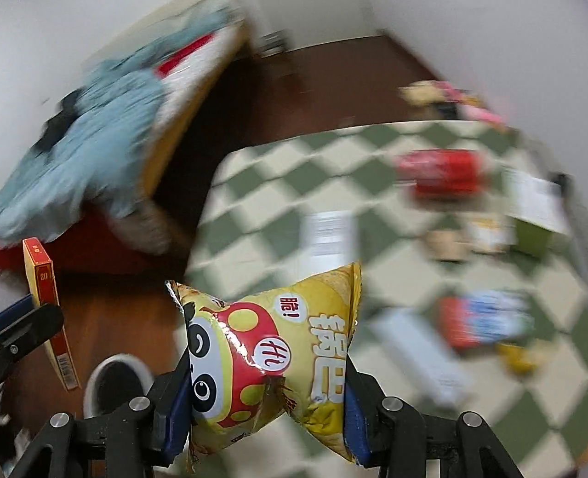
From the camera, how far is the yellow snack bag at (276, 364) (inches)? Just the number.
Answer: 3.2
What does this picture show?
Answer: A black gripper holds up a shiny yellow packet in front of a checked surface scattered with blurry items, with a bed in the background.
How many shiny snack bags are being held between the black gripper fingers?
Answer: One
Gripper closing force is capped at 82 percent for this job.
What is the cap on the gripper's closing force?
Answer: 82 percent
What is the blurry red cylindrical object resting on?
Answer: It is resting on the green-and-cream checked surface.
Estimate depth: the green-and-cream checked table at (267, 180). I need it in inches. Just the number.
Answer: 18.5
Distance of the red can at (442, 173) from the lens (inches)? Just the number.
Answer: 12.2
